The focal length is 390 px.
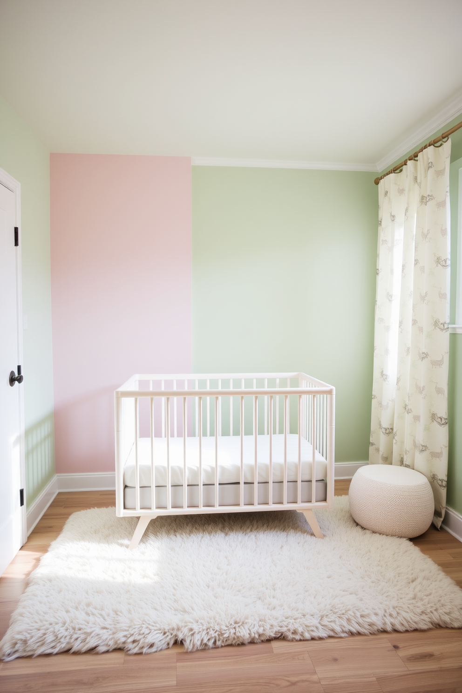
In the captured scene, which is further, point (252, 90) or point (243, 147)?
point (243, 147)

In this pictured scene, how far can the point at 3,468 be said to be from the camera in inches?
79.0

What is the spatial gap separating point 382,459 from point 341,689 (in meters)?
1.69

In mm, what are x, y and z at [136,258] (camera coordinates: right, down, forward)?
(-703, -655, 2898)

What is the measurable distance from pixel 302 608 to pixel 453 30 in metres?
2.54

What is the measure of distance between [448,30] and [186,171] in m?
1.78

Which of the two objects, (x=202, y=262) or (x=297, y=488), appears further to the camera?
(x=202, y=262)

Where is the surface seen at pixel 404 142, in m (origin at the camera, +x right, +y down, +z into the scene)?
(1.19, -1.40, 2.67)

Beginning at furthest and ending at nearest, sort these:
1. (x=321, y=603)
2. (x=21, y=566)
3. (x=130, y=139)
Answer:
(x=130, y=139) > (x=21, y=566) > (x=321, y=603)

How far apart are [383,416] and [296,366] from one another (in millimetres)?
733

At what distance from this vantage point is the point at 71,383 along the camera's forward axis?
9.49 ft

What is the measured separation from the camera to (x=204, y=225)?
9.76 ft

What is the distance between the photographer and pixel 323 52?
1787 millimetres

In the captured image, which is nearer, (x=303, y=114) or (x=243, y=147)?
(x=303, y=114)

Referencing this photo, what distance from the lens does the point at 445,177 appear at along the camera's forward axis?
2250 millimetres

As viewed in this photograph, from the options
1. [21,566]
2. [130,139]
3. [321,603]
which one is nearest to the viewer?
[321,603]

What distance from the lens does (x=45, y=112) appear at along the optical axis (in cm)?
229

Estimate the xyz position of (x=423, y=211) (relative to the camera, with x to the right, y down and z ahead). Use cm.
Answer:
(119, -83, 240)

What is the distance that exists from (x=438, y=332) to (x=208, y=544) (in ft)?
5.85

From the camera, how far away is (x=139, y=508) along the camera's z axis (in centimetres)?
209

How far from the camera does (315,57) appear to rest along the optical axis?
1818 millimetres

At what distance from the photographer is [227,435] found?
10.2ft

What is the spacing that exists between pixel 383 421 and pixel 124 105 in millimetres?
2629
